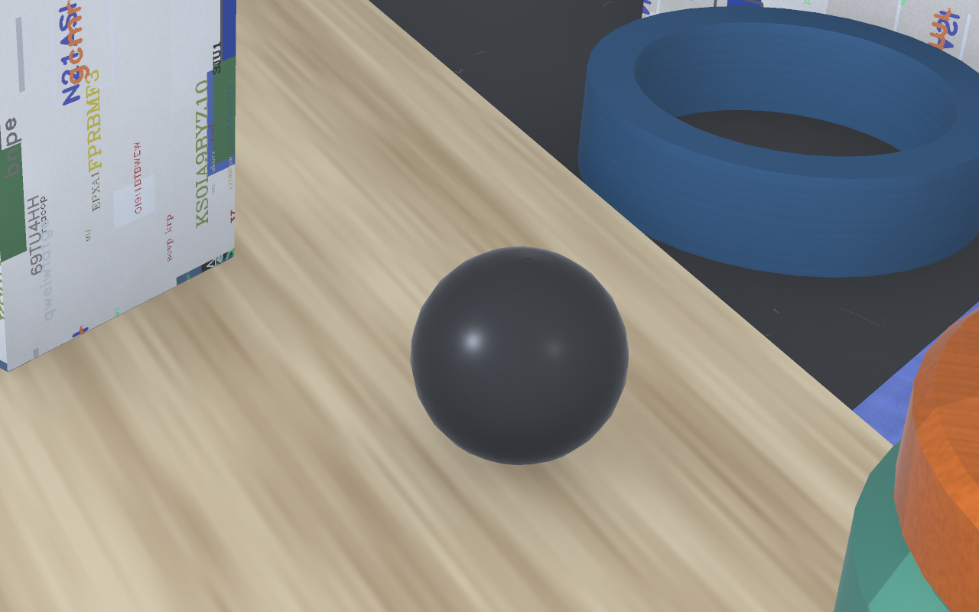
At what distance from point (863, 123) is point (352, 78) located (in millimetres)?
129

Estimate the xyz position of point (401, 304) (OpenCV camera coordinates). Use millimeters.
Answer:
(-17, 0, 381)

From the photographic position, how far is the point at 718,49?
1.601ft

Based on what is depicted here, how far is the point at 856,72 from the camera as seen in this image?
1.598 feet

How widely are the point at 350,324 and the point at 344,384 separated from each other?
21mm

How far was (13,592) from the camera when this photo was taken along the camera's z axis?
29.7 centimetres

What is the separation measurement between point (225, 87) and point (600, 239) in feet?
0.289

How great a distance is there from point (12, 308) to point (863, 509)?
17.8cm

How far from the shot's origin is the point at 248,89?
463 millimetres

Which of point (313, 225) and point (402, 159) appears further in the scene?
point (402, 159)

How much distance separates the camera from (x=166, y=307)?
37.3 centimetres

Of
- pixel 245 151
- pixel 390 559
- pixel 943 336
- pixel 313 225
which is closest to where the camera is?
pixel 943 336

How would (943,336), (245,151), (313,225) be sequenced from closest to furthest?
(943,336)
(313,225)
(245,151)

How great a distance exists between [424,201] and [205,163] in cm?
6.2

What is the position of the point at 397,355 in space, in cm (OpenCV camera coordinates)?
(-1.7, 0.9, 36.5)

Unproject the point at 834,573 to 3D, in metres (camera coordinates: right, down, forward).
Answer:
(0.056, 0.043, 0.317)

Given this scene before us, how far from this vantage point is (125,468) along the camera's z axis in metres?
0.327

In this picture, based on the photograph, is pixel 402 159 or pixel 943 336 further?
pixel 402 159

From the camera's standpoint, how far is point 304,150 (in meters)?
0.437

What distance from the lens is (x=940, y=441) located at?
0.199 meters

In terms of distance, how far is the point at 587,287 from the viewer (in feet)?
1.059

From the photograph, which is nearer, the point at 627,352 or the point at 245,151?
the point at 627,352

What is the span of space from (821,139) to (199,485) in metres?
0.221
